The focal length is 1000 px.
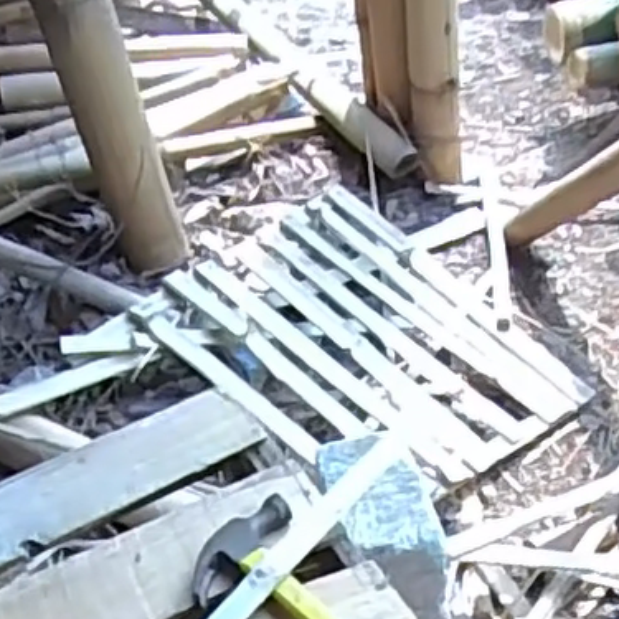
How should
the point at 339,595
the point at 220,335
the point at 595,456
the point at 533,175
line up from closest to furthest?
the point at 339,595, the point at 595,456, the point at 220,335, the point at 533,175

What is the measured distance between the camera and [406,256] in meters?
1.430

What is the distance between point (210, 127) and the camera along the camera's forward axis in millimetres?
1759

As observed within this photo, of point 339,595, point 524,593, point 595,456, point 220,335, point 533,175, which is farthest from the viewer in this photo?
point 533,175

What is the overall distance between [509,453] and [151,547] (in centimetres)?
58.7

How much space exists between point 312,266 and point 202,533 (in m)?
0.729

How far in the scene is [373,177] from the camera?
160.2 centimetres

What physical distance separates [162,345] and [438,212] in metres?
0.508

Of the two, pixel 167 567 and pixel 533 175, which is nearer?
pixel 167 567

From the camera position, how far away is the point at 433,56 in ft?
4.891

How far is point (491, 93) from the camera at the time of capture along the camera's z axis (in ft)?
6.357

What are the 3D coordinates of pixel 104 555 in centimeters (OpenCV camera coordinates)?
(-15.5, 18.5, 74.4)

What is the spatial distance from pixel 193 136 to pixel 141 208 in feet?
0.948

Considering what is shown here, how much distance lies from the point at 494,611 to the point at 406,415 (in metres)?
0.287

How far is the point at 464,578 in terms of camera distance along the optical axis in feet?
3.565

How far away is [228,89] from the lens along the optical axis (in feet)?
5.896

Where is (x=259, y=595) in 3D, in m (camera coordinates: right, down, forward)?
(-0.034, 0.194, 0.668)

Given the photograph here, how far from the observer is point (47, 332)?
144.5 cm

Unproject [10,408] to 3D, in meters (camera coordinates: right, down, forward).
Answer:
(-0.364, 0.121, 1.221)

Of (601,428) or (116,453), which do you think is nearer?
(116,453)

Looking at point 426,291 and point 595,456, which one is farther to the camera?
point 426,291

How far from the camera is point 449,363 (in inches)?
52.30

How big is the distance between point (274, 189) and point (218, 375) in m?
0.484
